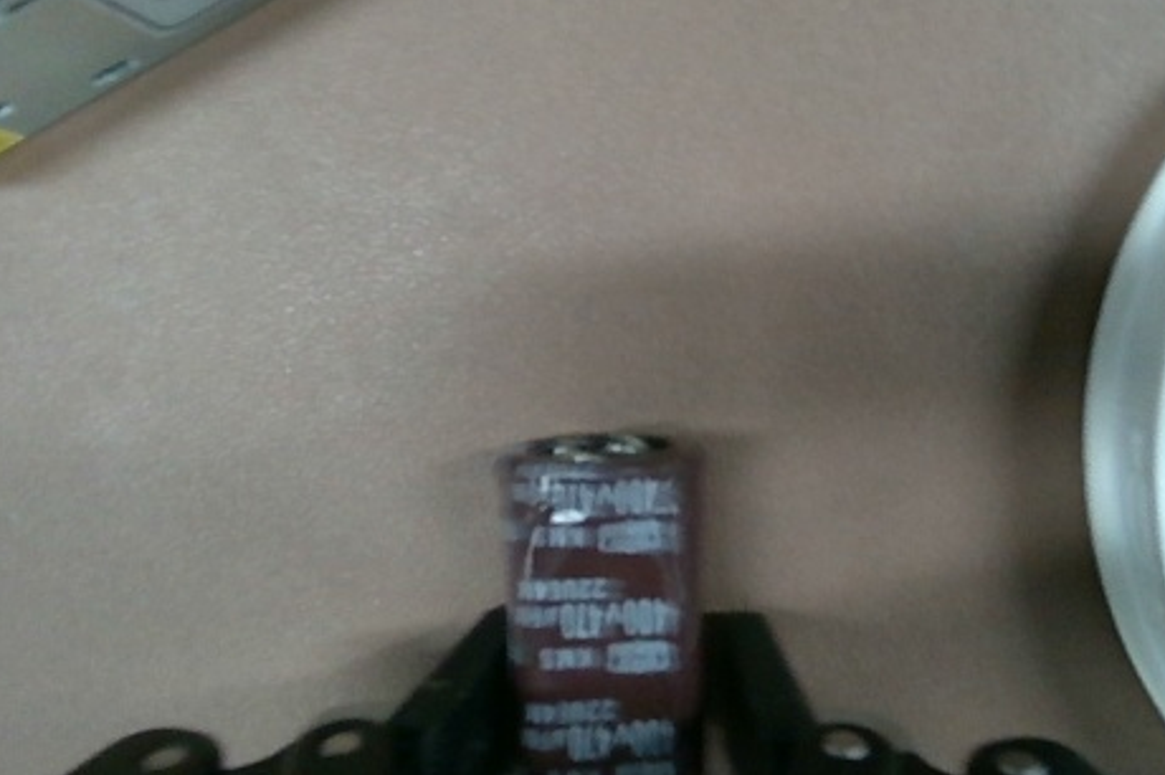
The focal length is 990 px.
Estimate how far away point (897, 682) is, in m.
0.155
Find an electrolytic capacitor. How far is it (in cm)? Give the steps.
Position in the image: (606, 619)
Endpoints: (516, 679), (700, 670)
Size in pixels = √((700 - 516)² + (679 - 670)²) = 184 px
True size ≈ 2.5 cm
Depth = focal length · true size / size in pixels = 990 · 2.5 / 184 = 13.5 cm
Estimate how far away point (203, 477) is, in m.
0.154
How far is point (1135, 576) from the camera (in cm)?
14.3
